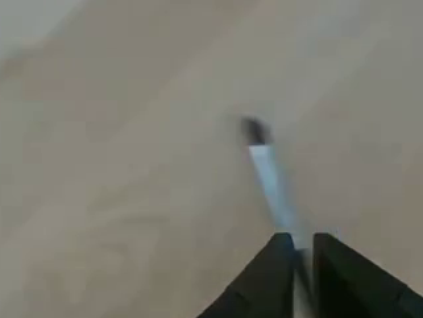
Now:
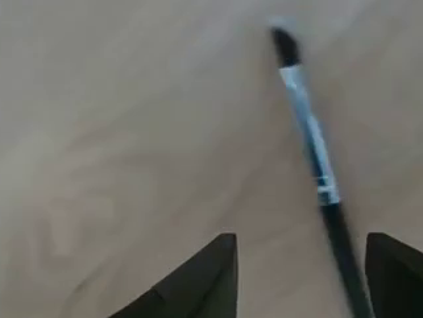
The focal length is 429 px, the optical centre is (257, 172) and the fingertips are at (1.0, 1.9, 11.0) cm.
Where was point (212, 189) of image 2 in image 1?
[199, 245]
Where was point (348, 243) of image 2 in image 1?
[307, 281]
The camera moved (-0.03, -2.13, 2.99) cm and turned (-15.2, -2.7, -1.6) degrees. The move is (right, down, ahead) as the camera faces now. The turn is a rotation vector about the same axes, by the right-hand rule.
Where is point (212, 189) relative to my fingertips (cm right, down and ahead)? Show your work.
Same point in image 1: (199, 245)
Lens distortion: small
Without the rotation = (199, 245) rotated by (15.2, 2.7, 1.6) degrees = (220, 129)
Disparity in y = 129 − 189 = -60 px
Pixels from centre = 129 − 172 = -43 px
Depth = (focal length × move down − pixels from centre × move ahead) / disparity = (429 × (-2.13) − (-43) × 2.99) / (-60) = (-913.77 − (-128.57)) / (-60) = -785.2 / (-60) = 13.1 cm
Right of the camera = (x − centre x) × depth / focal length = (212 − 257) × 13.1 / 429 = -1.4 cm
Down from the camera = (y − centre y) × depth / focal length = (189 − 172) × 13.1 / 429 = 0.5 cm
Offset = (right, down, depth) − fingertips = (-1.4, 0.5, 13.1) − (1.0, 1.9, 11.0) = (-2.4, -1.4, 2.1) cm
Is that point where the fingertips would close? no
